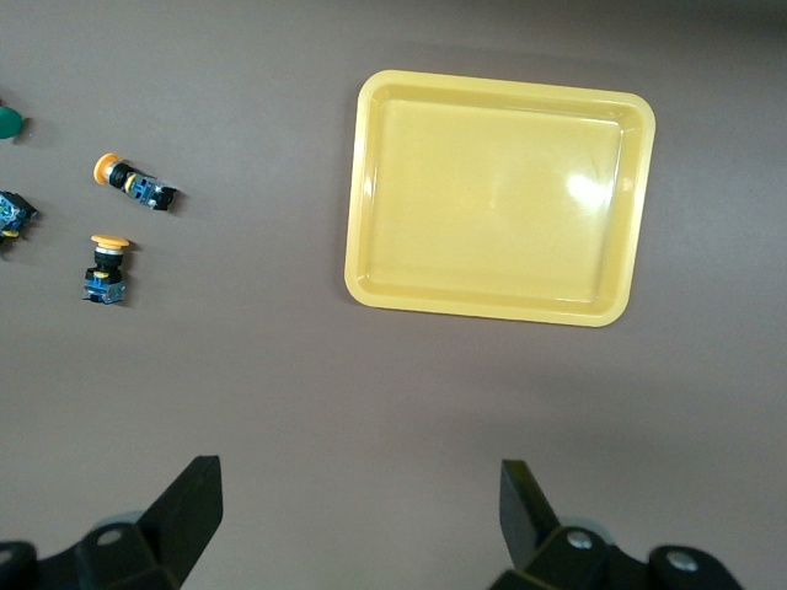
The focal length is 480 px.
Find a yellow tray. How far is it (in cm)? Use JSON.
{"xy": [498, 196], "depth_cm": 56.3}
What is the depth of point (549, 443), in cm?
60.6
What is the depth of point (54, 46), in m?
0.546
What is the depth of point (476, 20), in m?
0.537
